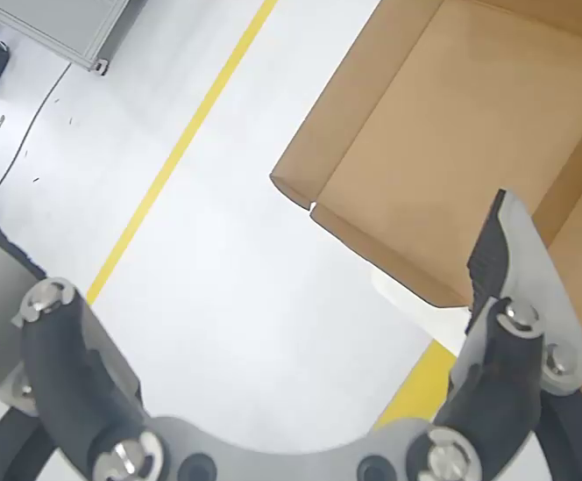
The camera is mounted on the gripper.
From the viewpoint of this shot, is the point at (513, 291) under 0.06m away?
nope
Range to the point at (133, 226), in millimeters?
2010mm
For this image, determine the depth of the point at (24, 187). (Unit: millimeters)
2845mm
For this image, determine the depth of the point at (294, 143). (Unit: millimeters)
476mm
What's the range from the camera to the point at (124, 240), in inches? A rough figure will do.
81in
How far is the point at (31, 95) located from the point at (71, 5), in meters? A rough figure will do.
1.30m
